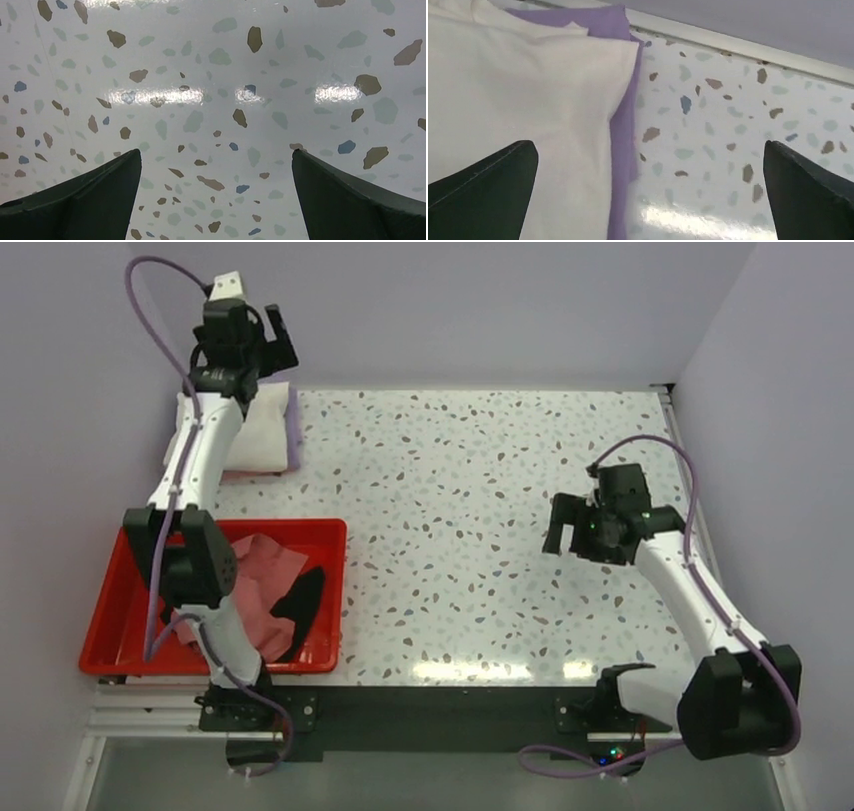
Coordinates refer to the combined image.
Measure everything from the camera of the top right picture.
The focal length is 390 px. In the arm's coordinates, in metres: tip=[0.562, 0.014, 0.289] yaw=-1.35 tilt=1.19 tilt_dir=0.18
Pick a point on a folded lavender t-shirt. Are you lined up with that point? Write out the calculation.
Folded lavender t-shirt: pixel (622, 153)
Spot straight below the gripper: (625, 193)
Offset right in the picture ≈ -0.005 m
Offset up in the picture ≈ 0.036 m
Picture right, in the arm's axes = (cos(yaw), sin(yaw)) = (cos(-1.35), sin(-1.35)) = (0.219, -0.976)
Picture up, in the arm's axes = (-sin(yaw), cos(yaw)) = (0.976, 0.219)
Move = offset right × picture right + offset up × picture up = -0.005 × (0.219, -0.976) + 0.036 × (0.976, 0.219) = (0.034, 0.013) m
New position = tip + move = (0.562, 0.014) + (0.034, 0.013) = (0.596, 0.027) m
Length of the move = √(0.034² + 0.013²) = 0.036 m
Lined up (within 0.02 m)? 0.036 ≥ 0.02, so no
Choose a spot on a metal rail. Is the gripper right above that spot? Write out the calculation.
Metal rail: pixel (793, 56)
Spot straight below the gripper: (625, 193)
Offset right in the picture ≈ 0.208 m
Offset up in the picture ≈ 0.176 m
Picture right, in the arm's axes = (cos(yaw), sin(yaw)) = (cos(-1.35), sin(-1.35)) = (0.219, -0.976)
Picture up, in the arm's axes = (-sin(yaw), cos(yaw)) = (0.976, 0.219)
Move = offset right × picture right + offset up × picture up = 0.208 × (0.219, -0.976) + 0.176 × (0.976, 0.219) = (0.217, -0.164) m
New position = tip + move = (0.562, 0.014) + (0.217, -0.164) = (0.779, -0.150) m
Length of the move = √(0.217² + (-0.164)²) = 0.272 m
Lined up (within 0.02 m)? 0.272 ≥ 0.02, so no
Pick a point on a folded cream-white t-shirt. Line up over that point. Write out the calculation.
Folded cream-white t-shirt: pixel (473, 101)
Spot straight below the gripper: (625, 193)
Offset right in the picture ≈ -0.146 m
Offset up in the picture ≈ 0.080 m
Picture right, in the arm's axes = (cos(yaw), sin(yaw)) = (cos(-1.35), sin(-1.35)) = (0.219, -0.976)
Picture up, in the arm's axes = (-sin(yaw), cos(yaw)) = (0.976, 0.219)
Move = offset right × picture right + offset up × picture up = -0.146 × (0.219, -0.976) + 0.080 × (0.976, 0.219) = (0.046, 0.160) m
New position = tip + move = (0.562, 0.014) + (0.046, 0.160) = (0.608, 0.174) m
Length of the move = √(0.046² + 0.160²) = 0.166 m
Lined up before the move (within 0.02 m)? 0.166 ≥ 0.02, so no
